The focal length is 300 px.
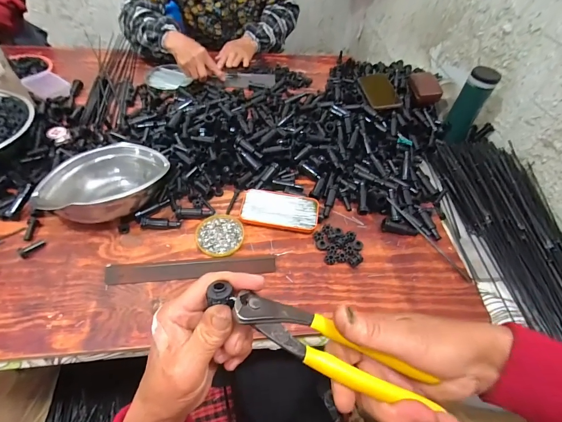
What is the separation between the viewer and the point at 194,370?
217 millimetres

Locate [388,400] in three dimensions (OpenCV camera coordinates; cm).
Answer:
(7.3, 12.9, 20.6)

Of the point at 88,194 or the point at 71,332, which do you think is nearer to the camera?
the point at 71,332

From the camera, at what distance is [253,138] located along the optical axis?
2.222 feet

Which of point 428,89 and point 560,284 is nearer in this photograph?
point 560,284

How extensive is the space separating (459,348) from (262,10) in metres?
1.199

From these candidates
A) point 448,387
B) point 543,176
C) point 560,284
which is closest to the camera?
point 448,387

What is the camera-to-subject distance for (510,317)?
507 mm

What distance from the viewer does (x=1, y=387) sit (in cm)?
76.5

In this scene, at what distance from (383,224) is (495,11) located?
24.81 inches

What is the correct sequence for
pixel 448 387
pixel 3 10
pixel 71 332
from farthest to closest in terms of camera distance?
pixel 3 10 → pixel 71 332 → pixel 448 387

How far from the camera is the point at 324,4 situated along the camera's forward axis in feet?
5.454

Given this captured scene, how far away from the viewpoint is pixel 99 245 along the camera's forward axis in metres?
0.524

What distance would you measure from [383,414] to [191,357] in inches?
5.46

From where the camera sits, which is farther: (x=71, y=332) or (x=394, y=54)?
(x=394, y=54)

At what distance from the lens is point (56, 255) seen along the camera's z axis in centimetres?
50.7

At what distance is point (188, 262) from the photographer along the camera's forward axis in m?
0.513

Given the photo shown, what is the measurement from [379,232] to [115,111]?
69.1 centimetres

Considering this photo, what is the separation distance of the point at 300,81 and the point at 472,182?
21.47 inches

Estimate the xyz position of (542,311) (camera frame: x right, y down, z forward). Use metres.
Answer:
(0.438, 0.168, 0.509)

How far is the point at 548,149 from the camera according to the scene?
0.616m

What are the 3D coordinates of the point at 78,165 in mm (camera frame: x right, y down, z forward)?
(-370, -83, 555)

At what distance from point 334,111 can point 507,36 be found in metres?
0.430
